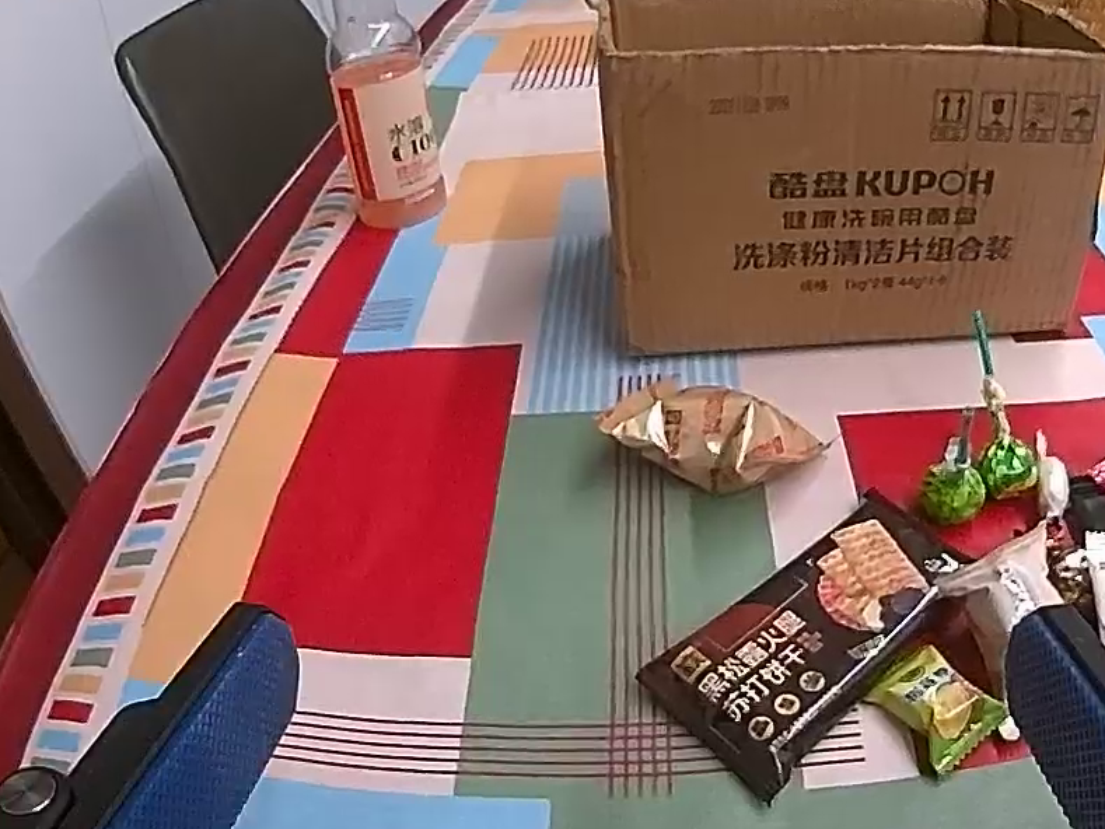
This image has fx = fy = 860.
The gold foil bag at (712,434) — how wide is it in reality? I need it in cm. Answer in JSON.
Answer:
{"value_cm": 4.1}
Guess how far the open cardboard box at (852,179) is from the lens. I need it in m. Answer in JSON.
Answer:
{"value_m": 0.356}
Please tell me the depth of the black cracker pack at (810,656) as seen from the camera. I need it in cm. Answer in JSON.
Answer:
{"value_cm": 26.3}
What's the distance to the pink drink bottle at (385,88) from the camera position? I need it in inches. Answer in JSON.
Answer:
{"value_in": 19.5}
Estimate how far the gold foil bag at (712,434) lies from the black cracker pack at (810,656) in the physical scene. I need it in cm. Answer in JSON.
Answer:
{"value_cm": 9.7}
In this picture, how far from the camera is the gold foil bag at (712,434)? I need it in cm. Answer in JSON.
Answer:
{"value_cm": 32.8}
